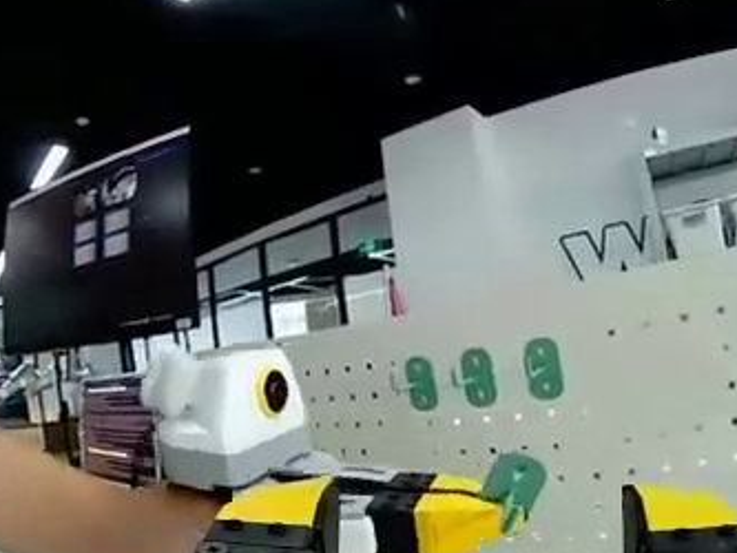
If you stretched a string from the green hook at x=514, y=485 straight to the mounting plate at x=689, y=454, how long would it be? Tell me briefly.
Estimated: 0.16 meters.

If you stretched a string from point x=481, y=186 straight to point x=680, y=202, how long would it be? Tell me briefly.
Estimated: 1.22 meters.

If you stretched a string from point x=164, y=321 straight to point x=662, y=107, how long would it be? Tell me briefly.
Estimated: 2.84 meters.

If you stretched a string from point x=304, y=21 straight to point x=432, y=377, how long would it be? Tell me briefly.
Estimated: 2.47 meters.

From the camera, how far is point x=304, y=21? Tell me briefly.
It's about 2.30 meters away.

